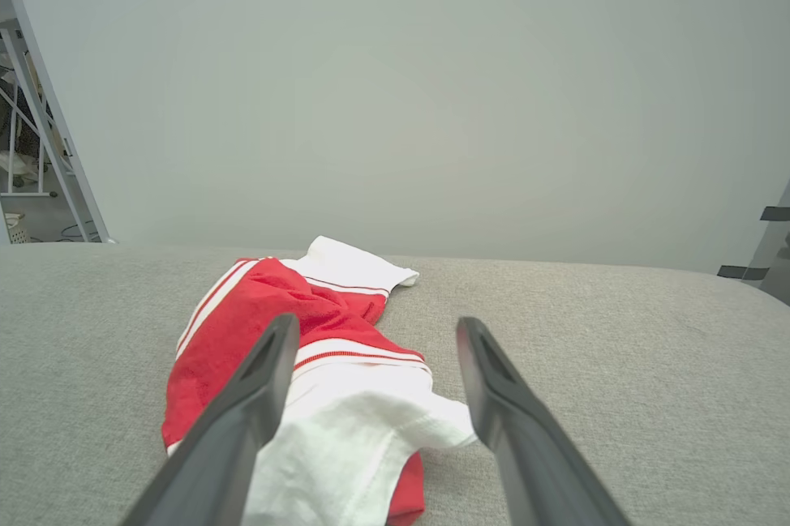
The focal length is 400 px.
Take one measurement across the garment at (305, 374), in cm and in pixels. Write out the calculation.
True size: about 17.9 cm
Edge pixels: (216, 285), (422, 491)
Size in pixels = sqrt((422 - 216)^2 + (491 - 285)^2) = 291 px
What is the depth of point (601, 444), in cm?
23.2
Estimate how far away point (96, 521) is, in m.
0.203
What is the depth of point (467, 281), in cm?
40.6
